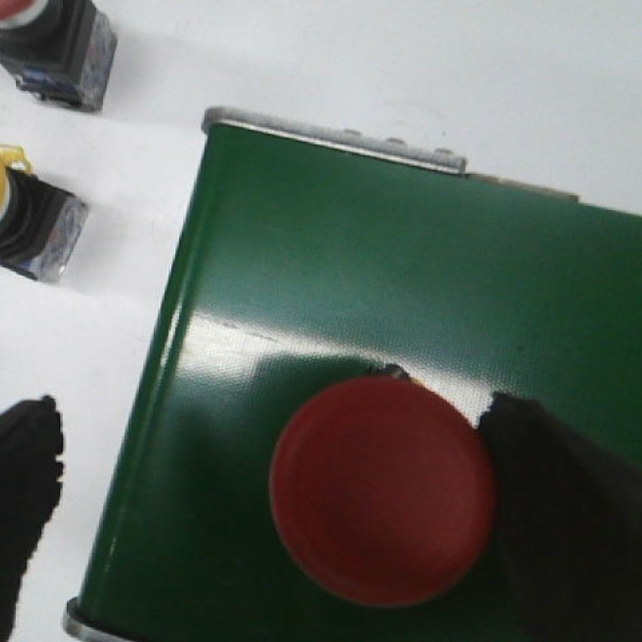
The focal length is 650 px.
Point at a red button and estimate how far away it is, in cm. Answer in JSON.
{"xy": [384, 495], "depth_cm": 11.9}
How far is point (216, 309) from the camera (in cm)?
19.5
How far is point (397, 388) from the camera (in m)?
0.124
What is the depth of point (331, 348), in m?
0.191
